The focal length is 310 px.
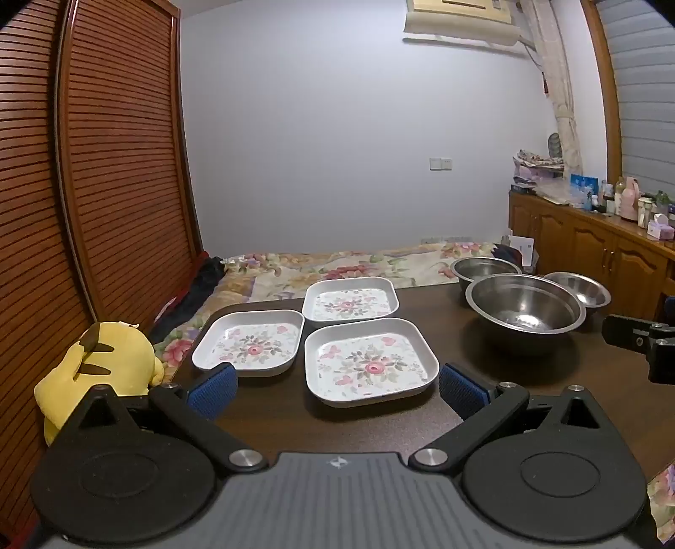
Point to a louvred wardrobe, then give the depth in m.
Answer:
[106, 169], 0.716 m

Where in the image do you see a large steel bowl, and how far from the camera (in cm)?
(525, 308), 43.6 cm

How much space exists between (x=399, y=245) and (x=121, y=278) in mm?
1872

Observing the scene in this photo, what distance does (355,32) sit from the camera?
64.75 inches

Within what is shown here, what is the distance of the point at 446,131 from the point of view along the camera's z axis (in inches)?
76.97

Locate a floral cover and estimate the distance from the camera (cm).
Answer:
(338, 262), 152.2 cm

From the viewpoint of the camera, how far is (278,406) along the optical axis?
331 mm

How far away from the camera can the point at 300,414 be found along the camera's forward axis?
0.320m

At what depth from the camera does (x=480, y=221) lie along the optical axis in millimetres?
2221

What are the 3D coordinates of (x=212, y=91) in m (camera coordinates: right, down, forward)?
(-0.924, -1.466, 1.784)

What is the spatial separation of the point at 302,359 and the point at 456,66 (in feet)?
7.773

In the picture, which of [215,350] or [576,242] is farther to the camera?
[576,242]

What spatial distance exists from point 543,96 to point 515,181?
0.828 meters

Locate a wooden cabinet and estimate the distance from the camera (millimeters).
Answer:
[590,245], 1268 millimeters

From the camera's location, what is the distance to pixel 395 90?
183.6 centimetres

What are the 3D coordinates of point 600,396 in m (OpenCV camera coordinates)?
(0.299, 0.115, 0.261)

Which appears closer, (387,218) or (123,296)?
(123,296)

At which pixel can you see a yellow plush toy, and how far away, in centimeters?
(101, 368), 55.6 centimeters

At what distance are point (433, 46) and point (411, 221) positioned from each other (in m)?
1.371

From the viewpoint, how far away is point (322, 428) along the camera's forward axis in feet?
0.983

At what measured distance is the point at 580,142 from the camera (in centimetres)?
154.3

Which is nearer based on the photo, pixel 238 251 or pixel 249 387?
pixel 249 387

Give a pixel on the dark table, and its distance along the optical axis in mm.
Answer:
(500,364), 350 mm
